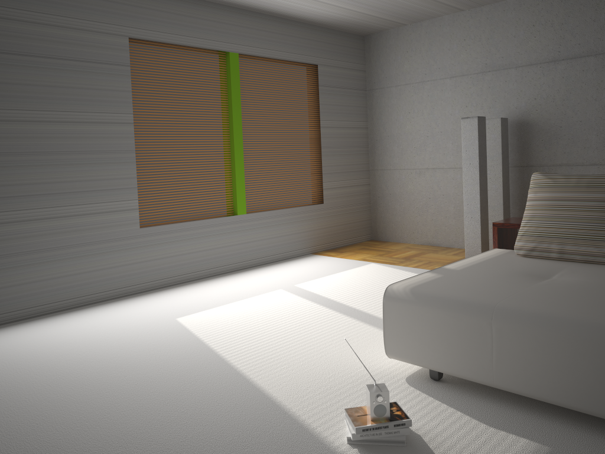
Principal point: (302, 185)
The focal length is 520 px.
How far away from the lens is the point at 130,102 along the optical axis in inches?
207

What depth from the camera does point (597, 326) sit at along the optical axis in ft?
7.59

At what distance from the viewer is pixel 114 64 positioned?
5146 mm

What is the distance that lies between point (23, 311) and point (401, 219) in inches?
199

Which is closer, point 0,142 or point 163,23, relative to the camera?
point 0,142

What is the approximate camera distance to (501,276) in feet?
10.5

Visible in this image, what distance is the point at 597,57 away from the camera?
18.9 ft

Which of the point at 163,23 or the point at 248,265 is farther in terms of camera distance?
the point at 248,265

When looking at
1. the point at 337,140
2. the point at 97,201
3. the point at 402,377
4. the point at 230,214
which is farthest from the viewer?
the point at 337,140

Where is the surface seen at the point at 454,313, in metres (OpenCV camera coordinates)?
(0.81, 0.68, 2.77)

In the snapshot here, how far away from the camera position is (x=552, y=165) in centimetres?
618

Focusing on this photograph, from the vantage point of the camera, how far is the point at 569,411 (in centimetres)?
256

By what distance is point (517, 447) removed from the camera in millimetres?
2272

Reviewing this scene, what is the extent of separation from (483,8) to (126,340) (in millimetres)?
5672

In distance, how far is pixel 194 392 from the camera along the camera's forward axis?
297 cm

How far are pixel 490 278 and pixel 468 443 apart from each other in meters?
1.11

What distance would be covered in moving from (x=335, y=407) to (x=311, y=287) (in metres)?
2.59

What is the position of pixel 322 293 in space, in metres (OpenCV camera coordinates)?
(0.19, 1.04, 5.03)

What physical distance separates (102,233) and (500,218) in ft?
14.8

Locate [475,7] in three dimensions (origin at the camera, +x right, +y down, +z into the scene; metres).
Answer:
(2.21, -2.28, 6.69)

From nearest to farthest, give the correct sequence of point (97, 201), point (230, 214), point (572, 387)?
point (572, 387) → point (97, 201) → point (230, 214)

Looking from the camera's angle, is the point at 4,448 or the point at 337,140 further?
the point at 337,140

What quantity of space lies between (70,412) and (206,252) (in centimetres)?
317
